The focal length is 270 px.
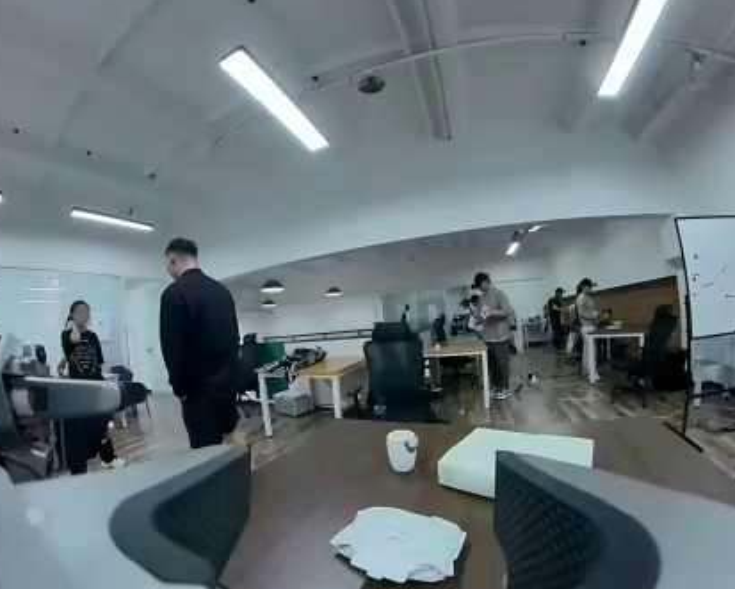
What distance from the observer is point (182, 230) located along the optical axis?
5059 millimetres

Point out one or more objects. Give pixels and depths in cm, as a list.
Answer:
- wet wipes pack (399, 543): 32.7 cm

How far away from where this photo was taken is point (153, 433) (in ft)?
9.061

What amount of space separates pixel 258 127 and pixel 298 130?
1387 millimetres

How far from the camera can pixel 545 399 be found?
2.844 metres

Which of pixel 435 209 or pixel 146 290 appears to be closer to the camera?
pixel 435 209

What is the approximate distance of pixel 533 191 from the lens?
2835 mm

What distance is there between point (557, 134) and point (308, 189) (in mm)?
3502

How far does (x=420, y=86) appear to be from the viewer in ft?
7.890

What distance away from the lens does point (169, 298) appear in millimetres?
1125

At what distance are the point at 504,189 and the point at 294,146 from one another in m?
2.841

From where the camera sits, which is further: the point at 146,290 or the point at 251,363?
the point at 146,290

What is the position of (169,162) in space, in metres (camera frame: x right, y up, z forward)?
(-2.929, 2.034, 3.352)

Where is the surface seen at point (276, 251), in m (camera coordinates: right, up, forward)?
(-1.409, 0.680, 4.088)

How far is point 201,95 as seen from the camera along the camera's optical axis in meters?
2.371

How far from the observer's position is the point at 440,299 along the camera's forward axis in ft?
17.831

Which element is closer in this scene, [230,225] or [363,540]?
[363,540]

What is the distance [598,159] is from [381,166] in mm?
2806
